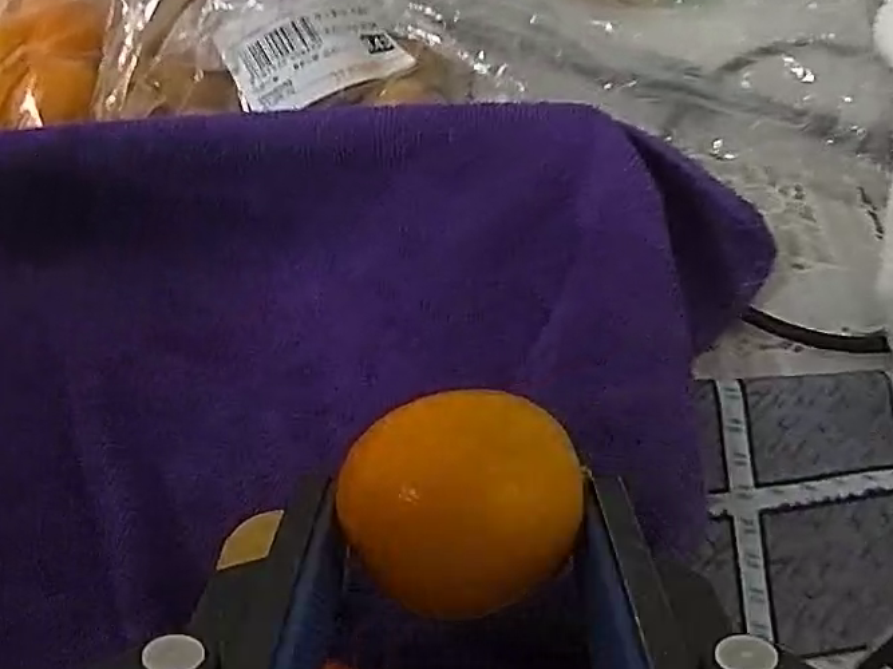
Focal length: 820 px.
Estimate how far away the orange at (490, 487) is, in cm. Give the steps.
Physical size ≈ 3.3 cm
Edges: (356, 554), (572, 447)
Size in the image = √((572 − 356)² + (554 − 447)²) = 241 px
Distance = focal length × physical size ÷ size in the image = 820 × 3.3 ÷ 241 = 11.2 cm
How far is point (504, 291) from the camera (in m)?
0.189
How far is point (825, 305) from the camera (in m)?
0.199
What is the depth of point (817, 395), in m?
0.178
